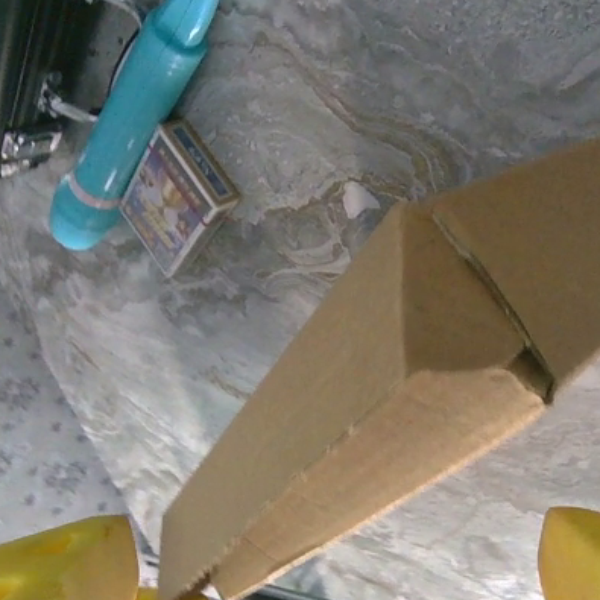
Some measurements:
The sideways direction that takes the gripper toward the small printed pack is left.
On the horizontal axis of the image, the teal tube is positioned relative to the gripper on the left.
The vertical direction in the image that takes the gripper away from the teal tube is down.
